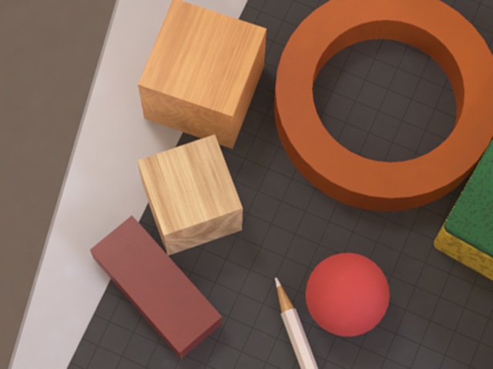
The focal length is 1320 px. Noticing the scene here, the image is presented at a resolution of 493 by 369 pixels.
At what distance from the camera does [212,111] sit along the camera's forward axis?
2.070ft

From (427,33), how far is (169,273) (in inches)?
7.04

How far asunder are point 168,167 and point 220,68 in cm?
5.4

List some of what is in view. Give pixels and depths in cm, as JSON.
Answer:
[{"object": "block", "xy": [156, 287], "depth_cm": 63.3}, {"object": "cube", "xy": [191, 194], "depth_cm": 62.5}]

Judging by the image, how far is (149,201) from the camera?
0.647m

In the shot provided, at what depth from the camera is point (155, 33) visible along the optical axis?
2.269 feet

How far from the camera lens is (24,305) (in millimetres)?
1469

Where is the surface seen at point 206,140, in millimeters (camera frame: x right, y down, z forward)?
(-19, -21, 633)

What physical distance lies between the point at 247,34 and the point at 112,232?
0.116 meters

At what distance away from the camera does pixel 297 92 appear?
25.86 inches

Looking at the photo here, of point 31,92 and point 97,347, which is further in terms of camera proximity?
point 31,92

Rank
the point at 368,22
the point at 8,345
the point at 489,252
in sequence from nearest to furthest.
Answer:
the point at 489,252, the point at 368,22, the point at 8,345

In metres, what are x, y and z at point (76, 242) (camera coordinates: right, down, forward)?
(-0.084, 0.029, 0.658)

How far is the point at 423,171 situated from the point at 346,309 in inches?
3.27

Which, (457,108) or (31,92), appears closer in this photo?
(457,108)

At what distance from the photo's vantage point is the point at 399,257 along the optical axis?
65.7cm

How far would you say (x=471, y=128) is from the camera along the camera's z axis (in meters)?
0.652

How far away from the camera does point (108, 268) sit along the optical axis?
25.03 inches
